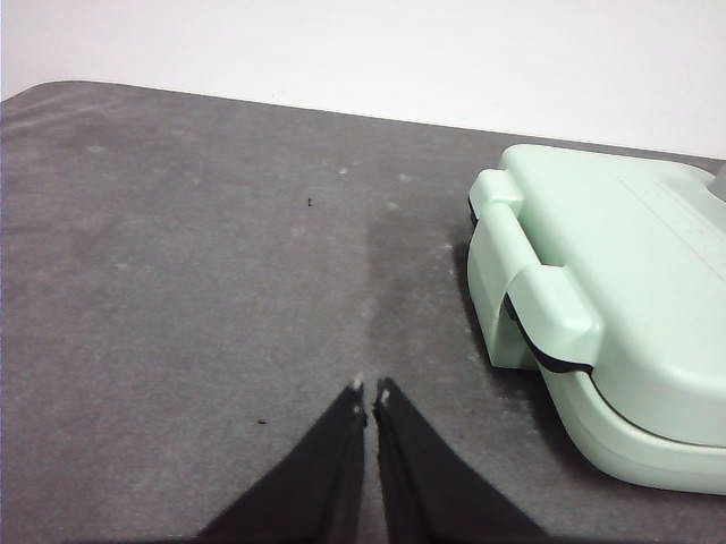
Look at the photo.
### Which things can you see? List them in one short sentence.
I can see a mint-green lidded appliance, a dark grey surface, a pale wall and my own dark gripper tips.

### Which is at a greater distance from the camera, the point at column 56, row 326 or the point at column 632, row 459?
the point at column 56, row 326

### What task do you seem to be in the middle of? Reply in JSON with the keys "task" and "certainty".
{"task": "possibly approaching the closed mint-green appliance to open or handle it", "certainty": "low"}

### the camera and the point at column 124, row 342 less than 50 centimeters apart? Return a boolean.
true

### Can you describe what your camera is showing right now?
I'm looking across a dark grey, mostly bare surface with a pale wall behind it. A rounded mint-green appliance with a closed lid sits on the right, partly cut off by the edge of the view. The dark, blurry tips of my gripper poke in at the bottom.

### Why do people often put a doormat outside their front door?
So that people can wipe dirt off their shoes before coming inside.

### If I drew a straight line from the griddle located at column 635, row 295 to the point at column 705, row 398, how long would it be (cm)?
around 5.3 centimeters

